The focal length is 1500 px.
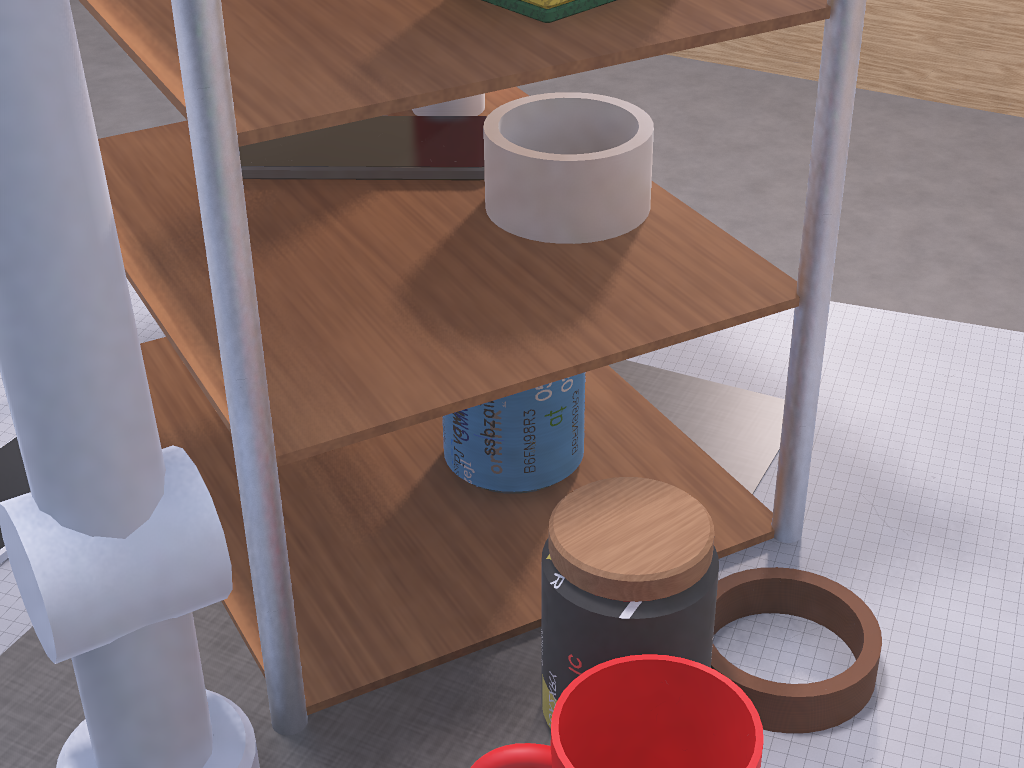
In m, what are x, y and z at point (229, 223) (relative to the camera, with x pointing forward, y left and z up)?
(0.565, 0.106, 0.060)

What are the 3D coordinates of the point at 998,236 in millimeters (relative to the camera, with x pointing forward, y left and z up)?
(2588, -839, 254)

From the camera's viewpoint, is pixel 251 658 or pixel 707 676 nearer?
pixel 707 676

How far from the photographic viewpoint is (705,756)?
0.648 meters

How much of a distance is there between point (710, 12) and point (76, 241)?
0.301 meters

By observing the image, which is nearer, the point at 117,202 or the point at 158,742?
the point at 158,742

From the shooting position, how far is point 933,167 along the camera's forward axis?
2823 mm

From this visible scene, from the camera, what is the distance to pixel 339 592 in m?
0.790

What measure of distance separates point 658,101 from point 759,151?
0.306m

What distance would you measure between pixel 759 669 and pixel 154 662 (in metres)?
0.306

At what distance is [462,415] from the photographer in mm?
836

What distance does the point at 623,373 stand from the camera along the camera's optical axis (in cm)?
97.5

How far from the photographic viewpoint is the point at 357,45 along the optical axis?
0.633 m

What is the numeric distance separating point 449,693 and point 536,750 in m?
0.139

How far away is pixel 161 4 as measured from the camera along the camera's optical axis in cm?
67.9

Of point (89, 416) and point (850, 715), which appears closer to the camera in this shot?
point (89, 416)

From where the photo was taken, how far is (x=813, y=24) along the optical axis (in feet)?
10.263
